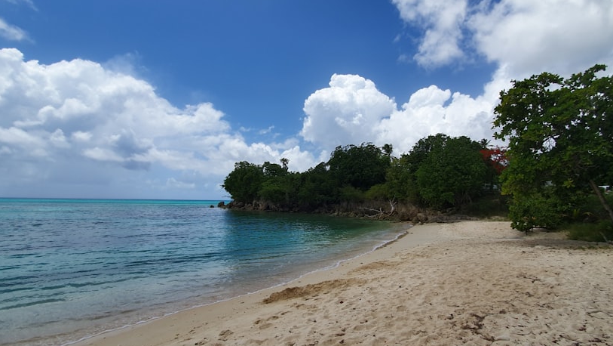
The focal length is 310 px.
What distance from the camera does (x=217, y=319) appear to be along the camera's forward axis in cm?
797

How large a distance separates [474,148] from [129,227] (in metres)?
51.3

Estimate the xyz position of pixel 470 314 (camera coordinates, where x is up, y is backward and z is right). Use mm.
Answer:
(-2618, -5610, 3047)

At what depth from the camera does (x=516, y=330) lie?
15.8 feet

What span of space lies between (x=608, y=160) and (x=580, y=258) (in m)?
5.51

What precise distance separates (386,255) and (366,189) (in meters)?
56.9

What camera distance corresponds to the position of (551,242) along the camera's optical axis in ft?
50.9

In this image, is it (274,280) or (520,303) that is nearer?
(520,303)

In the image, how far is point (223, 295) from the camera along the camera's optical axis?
1073cm

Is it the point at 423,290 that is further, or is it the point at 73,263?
the point at 73,263

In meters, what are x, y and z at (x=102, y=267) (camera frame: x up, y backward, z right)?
(-4.62, -15.24, -9.90)

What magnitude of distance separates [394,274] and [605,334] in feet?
19.6

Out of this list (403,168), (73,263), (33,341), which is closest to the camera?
(33,341)

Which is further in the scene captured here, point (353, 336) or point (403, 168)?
point (403, 168)

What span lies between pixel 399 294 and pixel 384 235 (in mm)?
21936

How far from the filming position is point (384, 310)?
251 inches

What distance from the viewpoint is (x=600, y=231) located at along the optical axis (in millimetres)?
15492

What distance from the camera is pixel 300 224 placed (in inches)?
1703

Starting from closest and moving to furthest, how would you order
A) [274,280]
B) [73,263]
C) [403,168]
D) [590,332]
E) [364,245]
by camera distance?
[590,332]
[274,280]
[73,263]
[364,245]
[403,168]

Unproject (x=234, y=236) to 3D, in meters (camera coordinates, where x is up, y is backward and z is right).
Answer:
(-6.10, -29.91, -6.91)

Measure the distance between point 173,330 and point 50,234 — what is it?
29834 millimetres

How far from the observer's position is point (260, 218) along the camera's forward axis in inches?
2254

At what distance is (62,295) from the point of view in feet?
35.1
